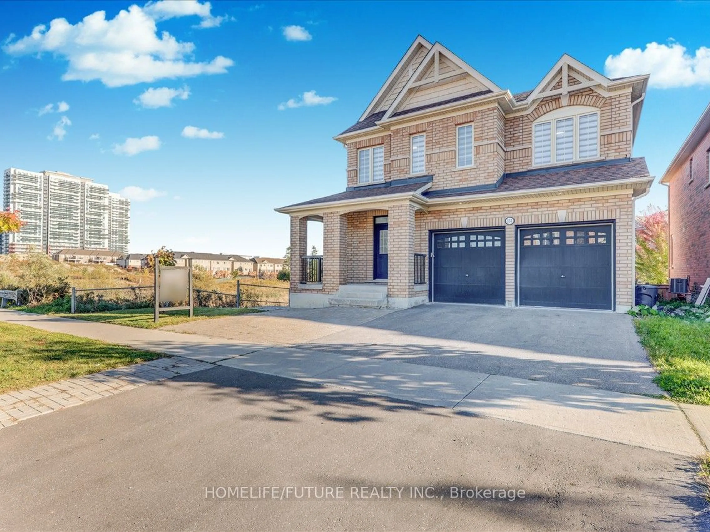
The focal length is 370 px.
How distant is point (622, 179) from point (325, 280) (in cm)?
918

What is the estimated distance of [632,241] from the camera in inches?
384

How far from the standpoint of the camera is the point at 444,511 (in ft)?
7.51

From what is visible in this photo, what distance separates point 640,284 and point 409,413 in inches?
530

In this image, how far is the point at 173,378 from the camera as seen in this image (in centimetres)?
507

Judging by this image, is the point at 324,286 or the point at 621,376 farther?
the point at 324,286

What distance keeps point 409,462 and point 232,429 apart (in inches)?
66.3

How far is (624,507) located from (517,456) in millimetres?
727

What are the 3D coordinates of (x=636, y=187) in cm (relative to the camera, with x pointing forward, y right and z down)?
(954, 739, -205)

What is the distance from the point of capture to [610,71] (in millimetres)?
11334

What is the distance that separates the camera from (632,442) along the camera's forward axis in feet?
9.96

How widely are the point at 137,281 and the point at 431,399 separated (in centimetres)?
2370

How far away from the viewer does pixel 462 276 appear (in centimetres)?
1219

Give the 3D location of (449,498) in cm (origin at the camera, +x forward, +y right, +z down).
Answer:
(241, 62, 152)

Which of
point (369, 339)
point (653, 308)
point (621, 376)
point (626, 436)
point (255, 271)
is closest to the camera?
point (626, 436)

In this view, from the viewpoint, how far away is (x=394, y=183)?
552 inches

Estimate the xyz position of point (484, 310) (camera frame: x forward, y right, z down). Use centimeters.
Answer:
(1050, 372, 128)

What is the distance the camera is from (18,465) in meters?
2.99

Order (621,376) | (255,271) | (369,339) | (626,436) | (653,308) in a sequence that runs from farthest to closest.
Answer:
(255,271) > (653,308) > (369,339) > (621,376) > (626,436)

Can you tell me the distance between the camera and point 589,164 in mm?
11276

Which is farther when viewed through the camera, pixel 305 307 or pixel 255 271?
pixel 255 271

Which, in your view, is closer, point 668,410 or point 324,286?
point 668,410

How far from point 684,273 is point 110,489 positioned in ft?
67.9
